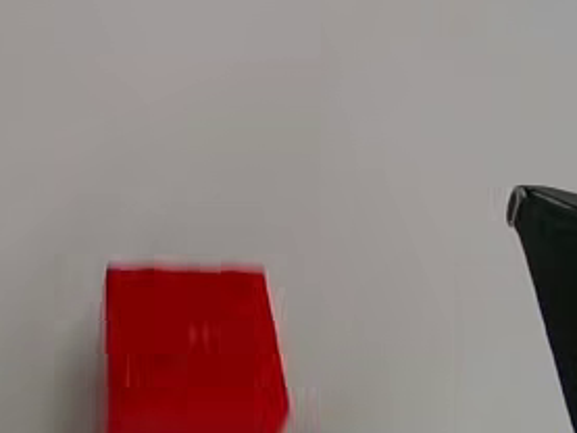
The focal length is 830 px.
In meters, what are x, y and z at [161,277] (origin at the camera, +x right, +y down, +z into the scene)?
(-0.024, 0.011, 0.155)

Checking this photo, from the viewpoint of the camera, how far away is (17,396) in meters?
0.169

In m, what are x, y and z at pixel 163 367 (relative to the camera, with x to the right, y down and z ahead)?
(-0.022, 0.026, 0.143)

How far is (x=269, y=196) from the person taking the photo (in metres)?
0.223

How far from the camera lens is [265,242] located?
0.210 metres

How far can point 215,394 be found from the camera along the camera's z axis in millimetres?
143

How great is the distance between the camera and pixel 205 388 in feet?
0.469

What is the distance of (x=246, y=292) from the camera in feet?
0.515

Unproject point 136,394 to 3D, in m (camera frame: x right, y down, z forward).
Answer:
(-0.026, 0.030, 0.139)

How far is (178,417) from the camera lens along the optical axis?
0.458ft

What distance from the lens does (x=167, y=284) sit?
0.154 metres

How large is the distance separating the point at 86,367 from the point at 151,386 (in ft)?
0.138

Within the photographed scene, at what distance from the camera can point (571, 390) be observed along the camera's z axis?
9.3 cm
